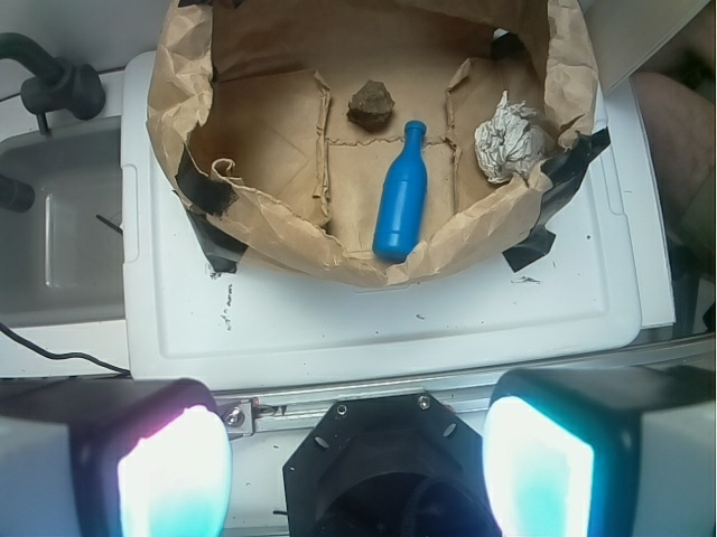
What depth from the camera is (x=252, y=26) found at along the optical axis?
0.887 feet

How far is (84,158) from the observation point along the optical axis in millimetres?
365

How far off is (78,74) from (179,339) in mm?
243

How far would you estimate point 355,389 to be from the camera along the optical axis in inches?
11.29

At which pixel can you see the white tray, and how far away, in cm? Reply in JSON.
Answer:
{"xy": [336, 324], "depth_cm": 29.2}

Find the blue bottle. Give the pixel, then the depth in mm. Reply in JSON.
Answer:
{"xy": [400, 198], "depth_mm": 275}

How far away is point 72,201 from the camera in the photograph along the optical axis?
39.2 centimetres

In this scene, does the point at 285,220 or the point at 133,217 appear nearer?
the point at 285,220

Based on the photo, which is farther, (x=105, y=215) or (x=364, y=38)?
(x=105, y=215)

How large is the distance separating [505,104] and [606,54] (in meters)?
0.108

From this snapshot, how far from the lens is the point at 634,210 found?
298mm

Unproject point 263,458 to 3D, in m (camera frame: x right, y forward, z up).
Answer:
(-0.060, 0.284, -0.144)

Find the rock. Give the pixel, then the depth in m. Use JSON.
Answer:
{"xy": [370, 104], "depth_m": 0.281}

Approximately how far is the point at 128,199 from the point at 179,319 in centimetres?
11.0

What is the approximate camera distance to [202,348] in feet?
0.958

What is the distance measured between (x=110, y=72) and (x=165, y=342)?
266mm

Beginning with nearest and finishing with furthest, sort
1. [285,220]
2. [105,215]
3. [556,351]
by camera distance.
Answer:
[285,220] → [556,351] → [105,215]

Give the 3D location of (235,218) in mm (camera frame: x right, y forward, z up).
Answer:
(-51, 178, 27)

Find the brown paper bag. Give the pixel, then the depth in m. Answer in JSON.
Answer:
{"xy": [280, 231], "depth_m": 0.171}

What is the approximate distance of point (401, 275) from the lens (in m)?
0.170

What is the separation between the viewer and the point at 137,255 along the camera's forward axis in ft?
0.977
